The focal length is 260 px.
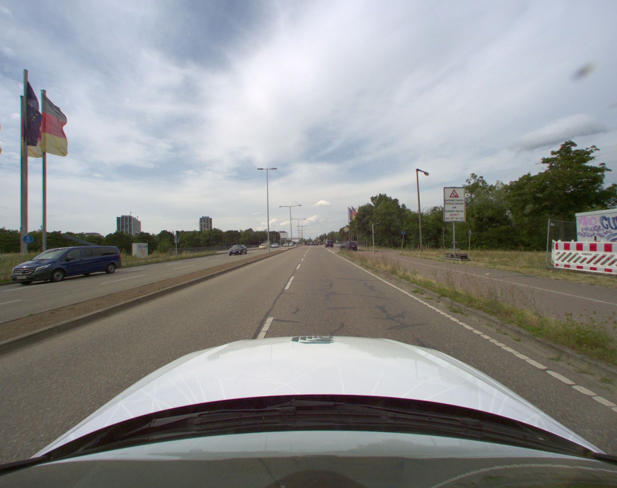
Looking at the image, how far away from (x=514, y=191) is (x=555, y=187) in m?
3.19

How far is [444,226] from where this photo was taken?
39652 millimetres

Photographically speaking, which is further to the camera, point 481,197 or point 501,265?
point 481,197

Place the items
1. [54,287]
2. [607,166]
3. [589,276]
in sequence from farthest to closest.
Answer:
[607,166] > [54,287] > [589,276]

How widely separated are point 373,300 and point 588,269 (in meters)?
7.66

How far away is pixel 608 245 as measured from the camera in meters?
7.73

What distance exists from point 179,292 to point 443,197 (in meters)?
14.4

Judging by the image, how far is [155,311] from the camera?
5914 millimetres

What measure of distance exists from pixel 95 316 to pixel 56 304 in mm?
3568

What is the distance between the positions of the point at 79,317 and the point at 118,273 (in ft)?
46.0

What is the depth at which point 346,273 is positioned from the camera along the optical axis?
1213 cm

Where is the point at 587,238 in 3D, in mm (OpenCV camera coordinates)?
(9704, -188, 8843)

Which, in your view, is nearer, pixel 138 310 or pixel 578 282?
pixel 138 310

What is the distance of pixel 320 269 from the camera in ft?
44.7

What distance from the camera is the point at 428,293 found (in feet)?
22.8

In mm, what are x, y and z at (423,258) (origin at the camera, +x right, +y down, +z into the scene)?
(7694, 947, 17093)

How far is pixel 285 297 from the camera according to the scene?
7.09 m

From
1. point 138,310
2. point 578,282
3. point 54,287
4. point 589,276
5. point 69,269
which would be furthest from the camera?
point 69,269

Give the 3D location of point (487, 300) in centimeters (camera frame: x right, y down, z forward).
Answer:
(349, 109, 501)

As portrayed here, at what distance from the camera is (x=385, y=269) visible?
11.1m

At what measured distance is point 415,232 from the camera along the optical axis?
4183 cm

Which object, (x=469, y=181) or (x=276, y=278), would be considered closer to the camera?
(x=276, y=278)

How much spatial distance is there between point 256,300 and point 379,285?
4293mm
